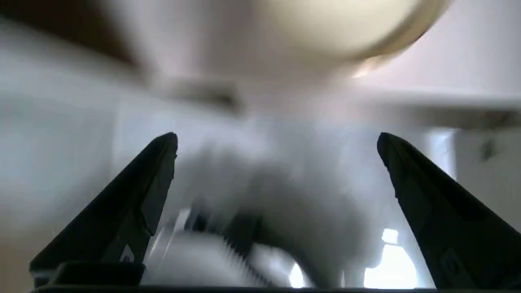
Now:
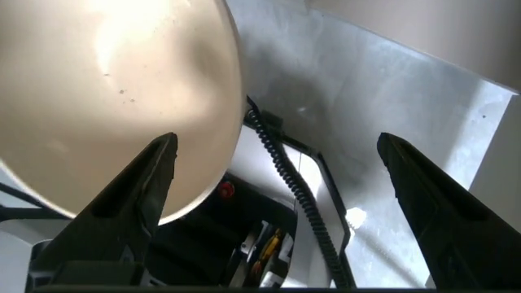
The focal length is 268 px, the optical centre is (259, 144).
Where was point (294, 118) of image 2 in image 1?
[274, 211]
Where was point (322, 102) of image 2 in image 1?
[294, 189]
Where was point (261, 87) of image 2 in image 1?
[236, 191]
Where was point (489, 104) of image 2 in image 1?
[445, 147]
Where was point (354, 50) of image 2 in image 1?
[305, 136]
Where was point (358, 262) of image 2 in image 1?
out of view
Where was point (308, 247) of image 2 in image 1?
out of view
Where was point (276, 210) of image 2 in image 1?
out of view
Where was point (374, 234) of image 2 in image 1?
out of view
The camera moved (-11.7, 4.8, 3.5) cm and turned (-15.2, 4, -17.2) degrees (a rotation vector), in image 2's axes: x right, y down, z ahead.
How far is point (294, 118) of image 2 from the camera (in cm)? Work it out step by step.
Same point in image 1: (274, 211)
Lens distortion: small
Corrected for the turn = (274, 211) rotated by (15.2, -4, 17.2) degrees = (246, 138)
Shift in x = 246 - 294 = -48 px
Pixels from centre = 246 - 259 = -13 px
Depth = (focal length * move right - pixels from centre * move ahead) / shift = (268 * (-11.7) - (-13) * 3.5) / (-48) = (-3135.6 - (-45.5)) / (-48) = -3090.1 / (-48) = 64.4 cm
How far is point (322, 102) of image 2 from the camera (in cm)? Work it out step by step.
Same point in image 1: (294, 189)
Lens distortion: small
Corrected for the turn = (294, 189) rotated by (15.2, -4, 17.2) degrees = (271, 124)
Shift in x = 271 - 322 = -51 px
Pixels from centre = 271 - 259 = 12 px
Depth = (focal length * move right - pixels from centre * move ahead) / shift = (268 * (-11.7) - 12 * 3.5) / (-51) = (-3135.6 - 42) / (-51) = -3177.6 / (-51) = 62.3 cm
